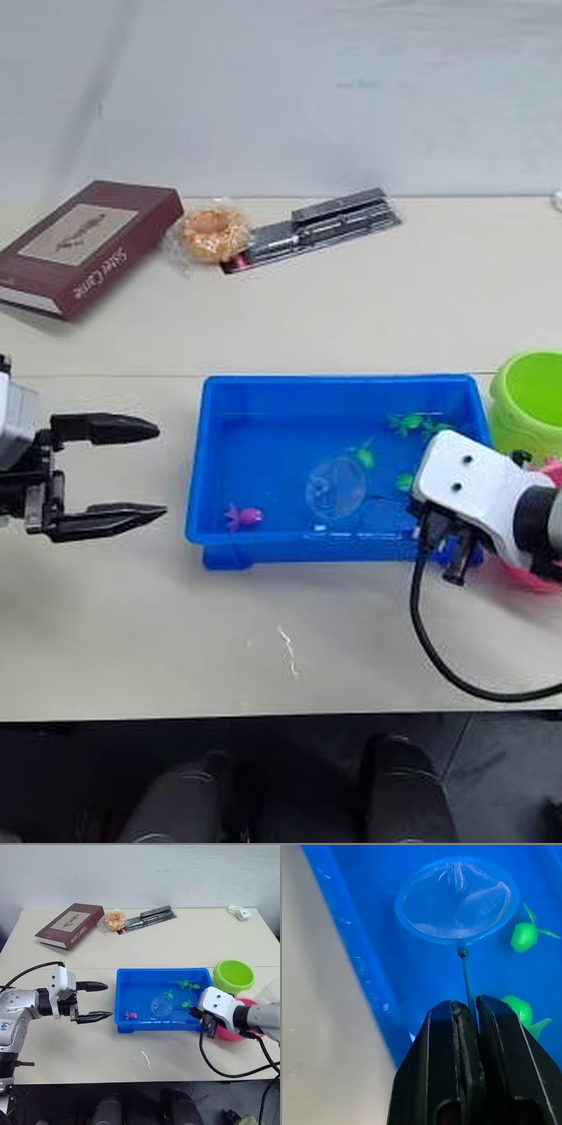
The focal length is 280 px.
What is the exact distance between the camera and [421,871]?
0.562 ft

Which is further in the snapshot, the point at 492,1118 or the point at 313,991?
the point at 313,991

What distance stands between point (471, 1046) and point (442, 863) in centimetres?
13.8

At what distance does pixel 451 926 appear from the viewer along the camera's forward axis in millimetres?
161

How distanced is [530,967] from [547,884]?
70 mm

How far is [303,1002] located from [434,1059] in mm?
126

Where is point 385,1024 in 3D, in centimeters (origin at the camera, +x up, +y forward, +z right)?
(-1.6, 11.3, -1.4)

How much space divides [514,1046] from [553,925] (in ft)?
0.532

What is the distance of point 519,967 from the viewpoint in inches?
7.27

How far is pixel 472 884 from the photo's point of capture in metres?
0.169

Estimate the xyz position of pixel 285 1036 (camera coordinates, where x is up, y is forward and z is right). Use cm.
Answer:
(-2.9, 16.2, -7.6)

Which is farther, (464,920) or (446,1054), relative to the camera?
(464,920)

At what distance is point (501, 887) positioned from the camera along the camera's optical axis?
6.50 inches

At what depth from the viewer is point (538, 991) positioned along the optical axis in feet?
0.601

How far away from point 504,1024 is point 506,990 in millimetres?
116

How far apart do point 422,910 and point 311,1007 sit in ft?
0.281

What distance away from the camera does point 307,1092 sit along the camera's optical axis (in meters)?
0.159

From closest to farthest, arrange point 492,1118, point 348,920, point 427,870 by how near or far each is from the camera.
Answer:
1. point 492,1118
2. point 348,920
3. point 427,870

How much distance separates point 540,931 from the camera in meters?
0.184

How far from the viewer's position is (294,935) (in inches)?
6.75

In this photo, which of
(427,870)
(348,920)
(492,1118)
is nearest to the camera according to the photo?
(492,1118)

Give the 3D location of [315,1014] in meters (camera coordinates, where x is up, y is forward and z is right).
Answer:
(-0.017, 0.167, -0.061)

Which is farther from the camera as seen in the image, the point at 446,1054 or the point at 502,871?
the point at 502,871
